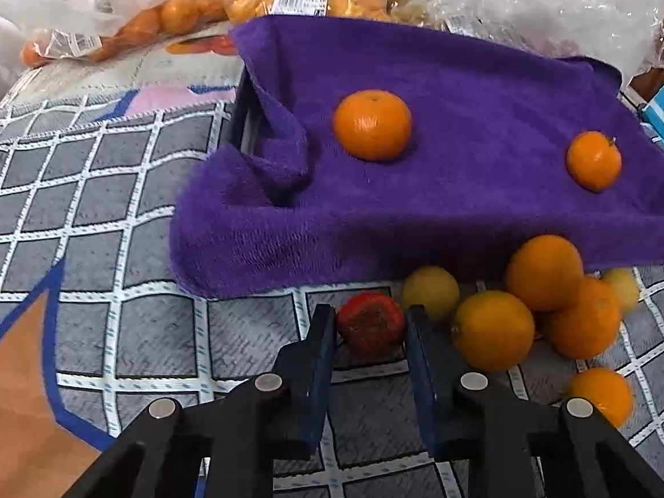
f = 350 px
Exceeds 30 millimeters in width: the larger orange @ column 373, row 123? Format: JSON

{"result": true}

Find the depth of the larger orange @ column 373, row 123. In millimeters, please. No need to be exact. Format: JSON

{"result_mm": 171}

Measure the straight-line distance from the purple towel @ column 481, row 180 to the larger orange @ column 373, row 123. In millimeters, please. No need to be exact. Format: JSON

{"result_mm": 74}

